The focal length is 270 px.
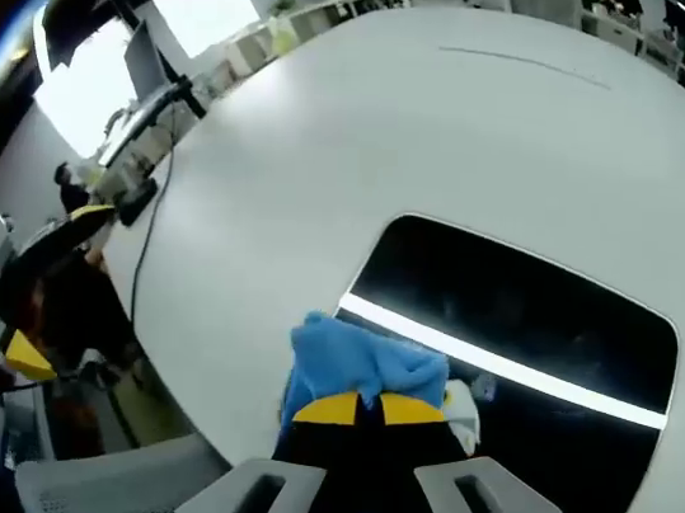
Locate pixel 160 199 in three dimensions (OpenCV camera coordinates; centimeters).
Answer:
(-29.0, -9.5, 35.2)

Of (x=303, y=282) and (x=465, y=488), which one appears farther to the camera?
(x=303, y=282)

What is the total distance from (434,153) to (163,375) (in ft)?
0.99

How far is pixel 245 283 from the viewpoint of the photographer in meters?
0.20

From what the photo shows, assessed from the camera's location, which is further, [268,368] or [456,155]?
[456,155]

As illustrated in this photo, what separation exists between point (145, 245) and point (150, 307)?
0.12 meters

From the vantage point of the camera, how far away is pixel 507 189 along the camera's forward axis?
164 mm

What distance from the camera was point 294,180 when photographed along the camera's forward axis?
239 mm

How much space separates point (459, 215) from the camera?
0.545 feet

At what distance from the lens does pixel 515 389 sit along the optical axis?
100 mm

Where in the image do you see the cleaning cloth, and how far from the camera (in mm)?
(361, 363), 110 mm

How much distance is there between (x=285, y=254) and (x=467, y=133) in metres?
0.19

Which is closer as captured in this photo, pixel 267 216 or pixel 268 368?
pixel 268 368

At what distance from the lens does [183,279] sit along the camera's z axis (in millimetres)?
228

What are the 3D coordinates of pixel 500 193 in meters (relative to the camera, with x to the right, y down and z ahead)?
(0.111, -0.047, 0.164)

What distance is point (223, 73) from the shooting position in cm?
337.3

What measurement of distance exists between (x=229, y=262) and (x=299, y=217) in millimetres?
71

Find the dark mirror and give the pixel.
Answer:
(533, 320)

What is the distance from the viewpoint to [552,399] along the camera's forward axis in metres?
0.09
